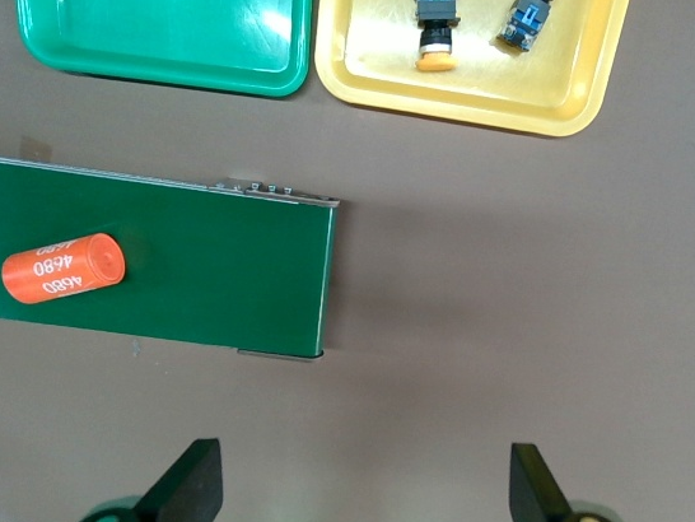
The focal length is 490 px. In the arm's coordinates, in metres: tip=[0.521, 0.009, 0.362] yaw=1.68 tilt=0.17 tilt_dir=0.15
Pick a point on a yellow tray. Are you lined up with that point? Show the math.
Yellow tray: at (545, 89)
Spot straight below the gripper: (386, 235)
Error right in the picture ≈ 0.156 m
Error up in the picture ≈ 0.141 m
Picture right, in the arm's axes = (cos(yaw), sin(yaw)) = (cos(1.68), sin(1.68)) = (-0.109, 0.994)
Picture up, in the arm's axes = (-sin(yaw), cos(yaw)) = (-0.994, -0.109)
Move = error right × picture right + error up × picture up = 0.156 × (-0.109, 0.994) + 0.141 × (-0.994, -0.109) = (-0.157, 0.140) m
Goal = tip + move = (0.521, 0.009) + (-0.157, 0.140) = (0.364, 0.149) m
Length of the move = √((-0.157)² + 0.140²) = 0.210 m
Lined up (within 0.02 m)? 0.210 ≥ 0.02, so no
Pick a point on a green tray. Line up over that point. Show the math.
Green tray: at (228, 28)
Spot straight below the gripper: (386, 235)
Error right in the picture ≈ -0.141 m
Error up in the picture ≈ 0.199 m
Picture right, in the arm's axes = (cos(yaw), sin(yaw)) = (cos(1.68), sin(1.68)) = (-0.109, 0.994)
Picture up, in the arm's axes = (-sin(yaw), cos(yaw)) = (-0.994, -0.109)
Move = error right × picture right + error up × picture up = -0.141 × (-0.109, 0.994) + 0.199 × (-0.994, -0.109) = (-0.182, -0.162) m
Goal = tip + move = (0.521, 0.009) + (-0.182, -0.162) = (0.339, -0.153) m
Length of the move = √((-0.182)² + (-0.162)²) = 0.244 m
Lined up already (within 0.02 m)? 0.244 ≥ 0.02, so no
